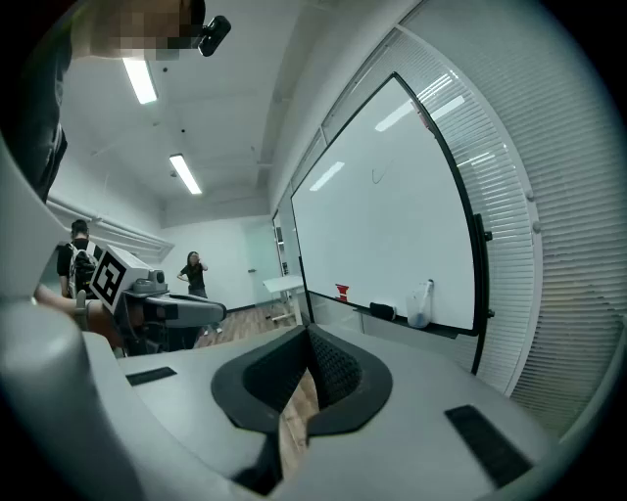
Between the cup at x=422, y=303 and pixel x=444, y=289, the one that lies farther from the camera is the cup at x=422, y=303.
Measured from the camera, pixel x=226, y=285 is 3.37m away.
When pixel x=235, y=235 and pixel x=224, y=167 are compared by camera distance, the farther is pixel x=235, y=235.
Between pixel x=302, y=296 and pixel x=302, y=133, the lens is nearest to pixel x=302, y=133.
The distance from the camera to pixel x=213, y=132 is 1.72m.
